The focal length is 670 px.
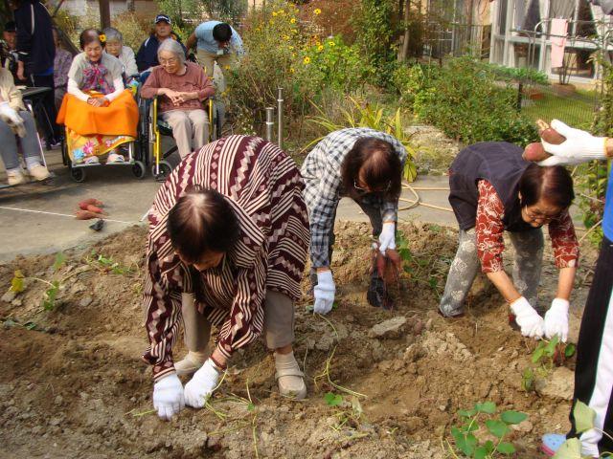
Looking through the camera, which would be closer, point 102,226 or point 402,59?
point 102,226

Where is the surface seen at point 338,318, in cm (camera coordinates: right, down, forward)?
(17, 49, 365)

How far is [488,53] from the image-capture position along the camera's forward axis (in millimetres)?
12742

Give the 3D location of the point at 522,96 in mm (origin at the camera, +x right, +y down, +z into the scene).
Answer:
(2700, -1670, 8414)

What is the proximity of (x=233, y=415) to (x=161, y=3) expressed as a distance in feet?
55.6

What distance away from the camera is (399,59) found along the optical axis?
34.8 feet

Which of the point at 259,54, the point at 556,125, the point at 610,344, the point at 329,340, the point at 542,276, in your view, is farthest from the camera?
the point at 259,54

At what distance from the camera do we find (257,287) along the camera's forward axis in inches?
97.8

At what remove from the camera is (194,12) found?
16875 mm

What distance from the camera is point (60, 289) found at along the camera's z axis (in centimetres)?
393

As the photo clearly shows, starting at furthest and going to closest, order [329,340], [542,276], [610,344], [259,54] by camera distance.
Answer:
[259,54] → [542,276] → [329,340] → [610,344]

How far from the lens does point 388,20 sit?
10.6 metres

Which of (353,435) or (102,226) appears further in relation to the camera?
(102,226)

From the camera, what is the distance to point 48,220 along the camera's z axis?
5.15 metres

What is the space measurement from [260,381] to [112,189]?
134 inches

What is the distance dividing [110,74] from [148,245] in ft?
14.8

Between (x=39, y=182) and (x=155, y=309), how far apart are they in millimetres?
4210

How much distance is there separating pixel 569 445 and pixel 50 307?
8.81ft

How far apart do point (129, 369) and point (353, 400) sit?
3.49 feet

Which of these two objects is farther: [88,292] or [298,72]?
[298,72]

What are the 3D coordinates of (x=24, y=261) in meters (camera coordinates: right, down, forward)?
(-1.80, 0.20, 4.29)

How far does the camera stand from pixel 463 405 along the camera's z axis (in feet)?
9.86

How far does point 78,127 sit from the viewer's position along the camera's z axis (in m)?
5.99
